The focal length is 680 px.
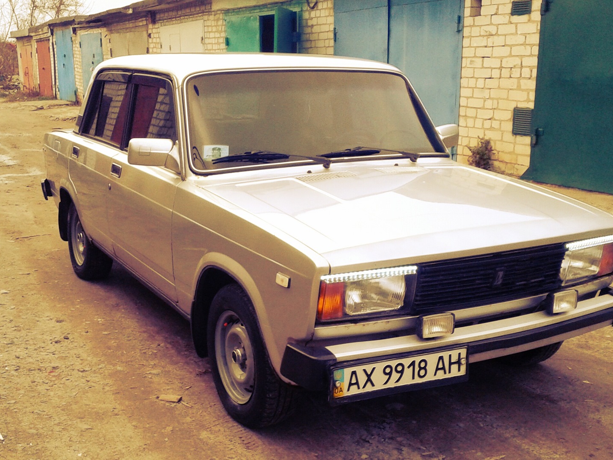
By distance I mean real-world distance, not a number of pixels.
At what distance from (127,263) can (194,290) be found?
118 cm

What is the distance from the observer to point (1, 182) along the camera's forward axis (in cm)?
995

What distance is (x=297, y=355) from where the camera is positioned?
2.57 m

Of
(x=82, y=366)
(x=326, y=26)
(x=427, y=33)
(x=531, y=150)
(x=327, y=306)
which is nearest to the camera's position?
(x=327, y=306)

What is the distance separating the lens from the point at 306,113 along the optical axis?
3799 millimetres

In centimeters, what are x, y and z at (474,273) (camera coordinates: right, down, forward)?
(68, 18, 277)

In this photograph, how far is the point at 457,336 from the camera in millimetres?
2746

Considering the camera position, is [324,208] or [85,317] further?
[85,317]

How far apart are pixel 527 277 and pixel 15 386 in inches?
105

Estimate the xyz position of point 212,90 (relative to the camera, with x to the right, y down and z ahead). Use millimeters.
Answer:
(-520, -769, 3716)

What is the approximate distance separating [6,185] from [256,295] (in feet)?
26.6

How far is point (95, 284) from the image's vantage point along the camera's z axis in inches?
213

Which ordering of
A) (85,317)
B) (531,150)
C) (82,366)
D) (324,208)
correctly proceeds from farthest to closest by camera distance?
1. (531,150)
2. (85,317)
3. (82,366)
4. (324,208)

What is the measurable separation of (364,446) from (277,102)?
74.1 inches

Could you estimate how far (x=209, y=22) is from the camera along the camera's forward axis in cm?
1792

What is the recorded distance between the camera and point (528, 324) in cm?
291

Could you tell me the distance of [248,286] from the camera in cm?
285

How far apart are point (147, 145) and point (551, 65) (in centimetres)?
649

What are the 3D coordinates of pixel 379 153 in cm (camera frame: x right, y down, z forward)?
(43, -44, 394)

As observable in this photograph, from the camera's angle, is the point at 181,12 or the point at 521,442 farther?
the point at 181,12

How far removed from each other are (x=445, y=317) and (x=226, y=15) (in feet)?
51.2

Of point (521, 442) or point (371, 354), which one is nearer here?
point (371, 354)

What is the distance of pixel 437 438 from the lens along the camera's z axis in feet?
10.1
